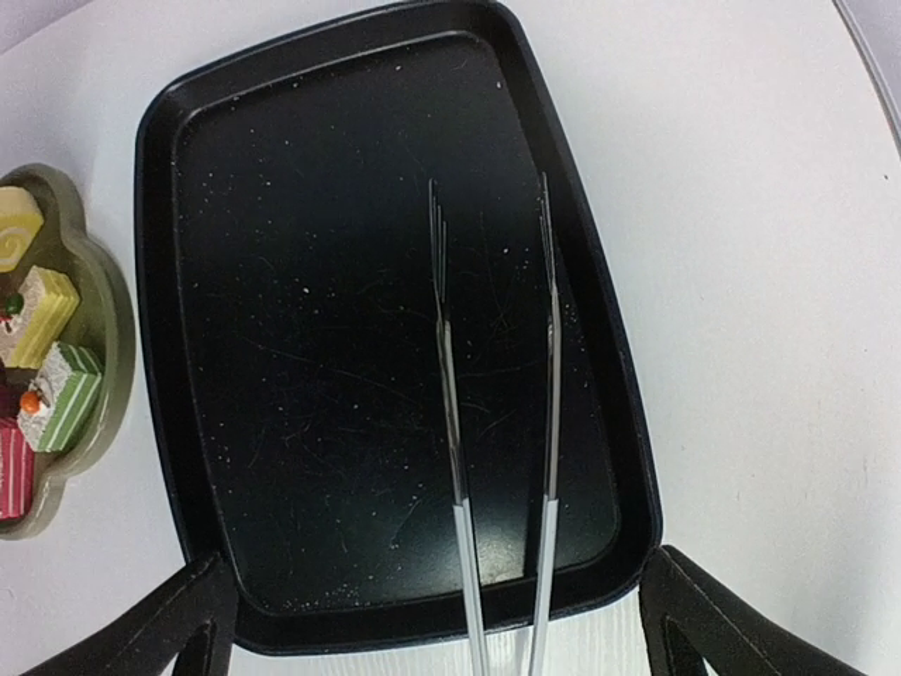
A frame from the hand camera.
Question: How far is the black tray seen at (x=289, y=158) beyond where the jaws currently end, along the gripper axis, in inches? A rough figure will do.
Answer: About 9in.

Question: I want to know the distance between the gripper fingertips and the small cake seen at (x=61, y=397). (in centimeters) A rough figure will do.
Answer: roughly 25cm

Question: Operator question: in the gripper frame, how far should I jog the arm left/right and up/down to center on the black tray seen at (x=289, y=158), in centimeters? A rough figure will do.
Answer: You'd move 8cm left and 7cm up.

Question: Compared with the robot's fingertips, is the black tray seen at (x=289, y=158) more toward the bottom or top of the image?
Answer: The black tray seen at (x=289, y=158) is nearer the top of the image than the robot's fingertips.

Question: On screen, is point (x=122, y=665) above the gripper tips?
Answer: No.

